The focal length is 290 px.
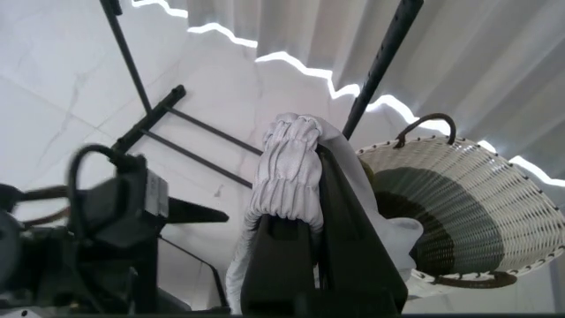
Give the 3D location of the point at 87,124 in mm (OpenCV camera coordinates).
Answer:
(-781, -145, 1150)

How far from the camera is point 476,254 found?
2.556ft

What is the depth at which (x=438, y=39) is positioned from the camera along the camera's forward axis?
106.3 centimetres

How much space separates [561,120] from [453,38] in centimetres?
49.4

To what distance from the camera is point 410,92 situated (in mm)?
1275

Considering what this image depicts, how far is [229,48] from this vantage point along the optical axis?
57.60 inches

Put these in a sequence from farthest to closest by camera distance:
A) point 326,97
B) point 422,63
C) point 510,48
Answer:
point 326,97
point 422,63
point 510,48

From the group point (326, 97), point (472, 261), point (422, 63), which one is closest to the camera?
point (472, 261)

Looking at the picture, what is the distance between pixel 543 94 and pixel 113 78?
5.714 ft

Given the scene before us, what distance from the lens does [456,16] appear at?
983 mm

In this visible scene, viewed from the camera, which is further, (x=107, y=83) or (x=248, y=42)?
(x=248, y=42)

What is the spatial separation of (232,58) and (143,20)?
0.548 metres

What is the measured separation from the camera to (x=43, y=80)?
1.261 m

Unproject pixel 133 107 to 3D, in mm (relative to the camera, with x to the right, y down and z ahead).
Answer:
(-628, -225, 1219)

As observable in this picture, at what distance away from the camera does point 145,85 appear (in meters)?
1.285

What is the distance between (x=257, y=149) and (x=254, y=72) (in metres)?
0.459

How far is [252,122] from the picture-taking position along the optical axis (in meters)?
1.240

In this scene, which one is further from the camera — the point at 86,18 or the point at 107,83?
the point at 86,18

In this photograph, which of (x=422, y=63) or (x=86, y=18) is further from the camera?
(x=86, y=18)

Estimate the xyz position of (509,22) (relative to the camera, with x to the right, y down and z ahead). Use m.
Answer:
(0.762, -0.455, 0.932)

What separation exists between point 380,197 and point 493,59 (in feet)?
2.253

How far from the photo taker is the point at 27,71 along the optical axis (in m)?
1.282

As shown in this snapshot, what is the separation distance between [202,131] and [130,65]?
1.167 ft
